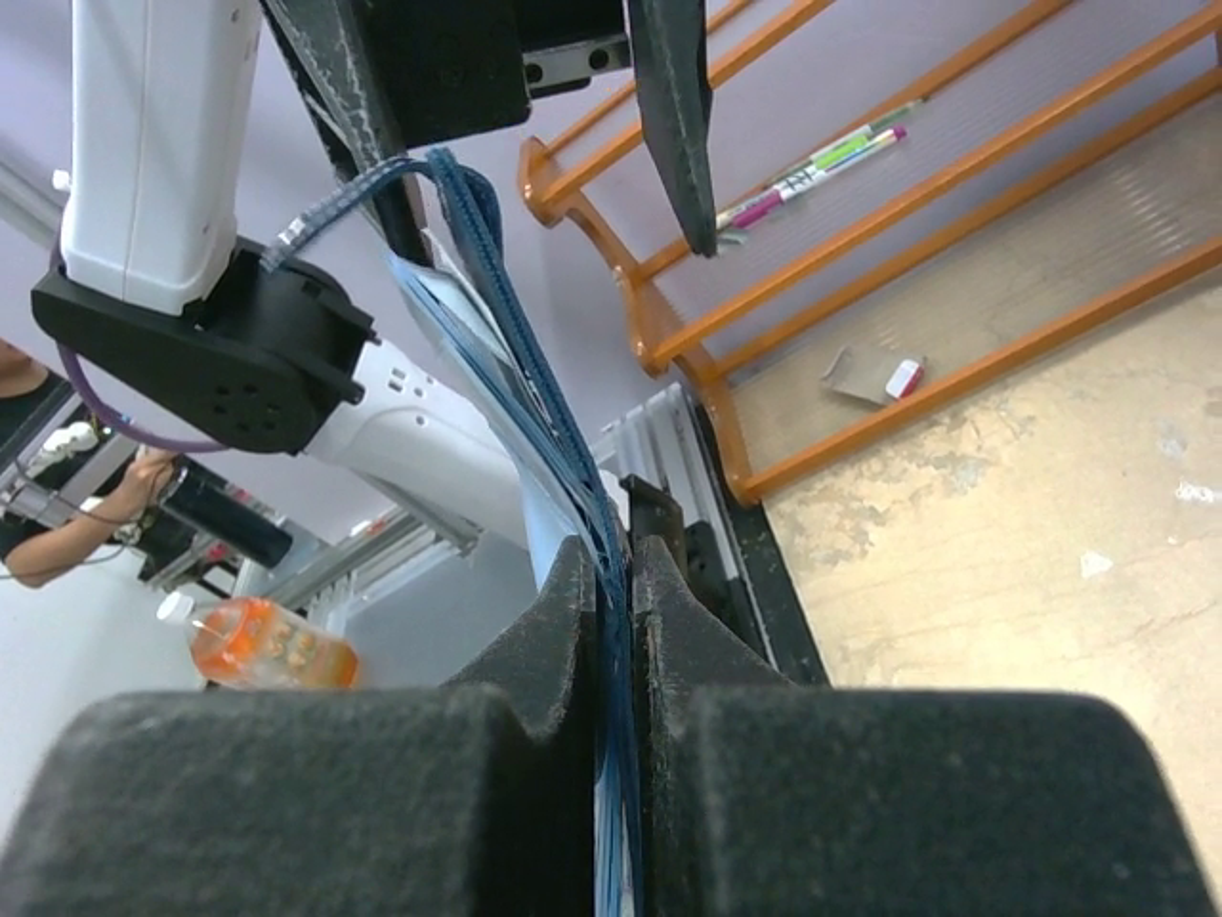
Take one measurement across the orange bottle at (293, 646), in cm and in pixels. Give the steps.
True span ≈ 16.3 cm
Opposite edges: (190, 639), (351, 650)
Span in the image = √((351 - 190)² + (650 - 639)²) = 161 px
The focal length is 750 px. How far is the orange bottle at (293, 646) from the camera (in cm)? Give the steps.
Distance from the camera = focal length × true span / span in the image = 750 × 16.3 / 161 = 75.9 cm
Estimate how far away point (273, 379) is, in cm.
35.7
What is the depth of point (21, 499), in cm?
101.1
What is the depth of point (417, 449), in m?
0.41
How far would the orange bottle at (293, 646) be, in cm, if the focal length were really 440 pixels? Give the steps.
Distance from the camera = focal length × true span / span in the image = 440 × 16.3 / 161 = 44.5 cm
